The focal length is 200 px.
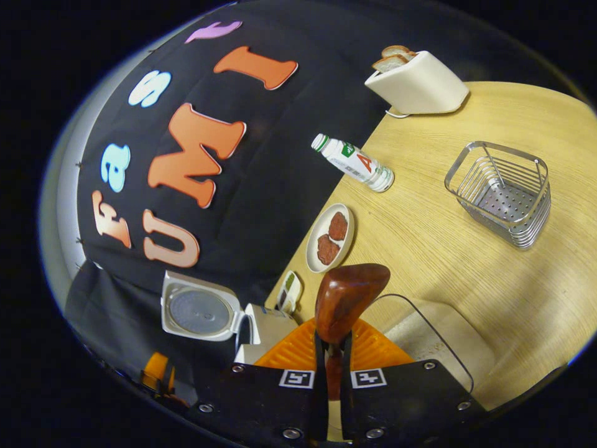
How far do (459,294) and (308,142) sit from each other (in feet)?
2.09

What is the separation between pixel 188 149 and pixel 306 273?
629mm

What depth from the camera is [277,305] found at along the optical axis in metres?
0.73

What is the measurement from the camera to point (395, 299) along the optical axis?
0.876 feet

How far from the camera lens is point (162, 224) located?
0.67 m

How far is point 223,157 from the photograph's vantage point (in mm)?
613

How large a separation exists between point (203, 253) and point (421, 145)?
33.59 inches

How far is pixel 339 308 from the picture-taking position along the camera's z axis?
8.2 centimetres

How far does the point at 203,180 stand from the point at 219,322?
1.732 feet

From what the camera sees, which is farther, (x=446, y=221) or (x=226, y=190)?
(x=226, y=190)

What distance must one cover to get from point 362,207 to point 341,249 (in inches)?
5.31

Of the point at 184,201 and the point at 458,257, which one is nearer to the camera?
the point at 458,257

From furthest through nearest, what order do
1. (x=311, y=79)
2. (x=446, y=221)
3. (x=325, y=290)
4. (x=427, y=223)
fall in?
(x=311, y=79)
(x=427, y=223)
(x=446, y=221)
(x=325, y=290)

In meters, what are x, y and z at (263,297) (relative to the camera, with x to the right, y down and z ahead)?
(-0.183, 0.412, 0.930)

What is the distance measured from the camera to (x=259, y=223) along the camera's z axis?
755mm

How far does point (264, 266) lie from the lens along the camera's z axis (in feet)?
2.79

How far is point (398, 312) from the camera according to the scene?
24.5 centimetres

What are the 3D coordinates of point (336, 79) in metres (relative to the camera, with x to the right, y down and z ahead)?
(0.102, -0.571, 0.510)

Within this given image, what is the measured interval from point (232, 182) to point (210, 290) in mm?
411

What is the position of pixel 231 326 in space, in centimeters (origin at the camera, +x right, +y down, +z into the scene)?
(-21.9, 34.8, 51.5)

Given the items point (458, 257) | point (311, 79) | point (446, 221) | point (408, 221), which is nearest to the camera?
point (458, 257)

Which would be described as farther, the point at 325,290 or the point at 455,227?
the point at 455,227

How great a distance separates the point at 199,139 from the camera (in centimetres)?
56.5
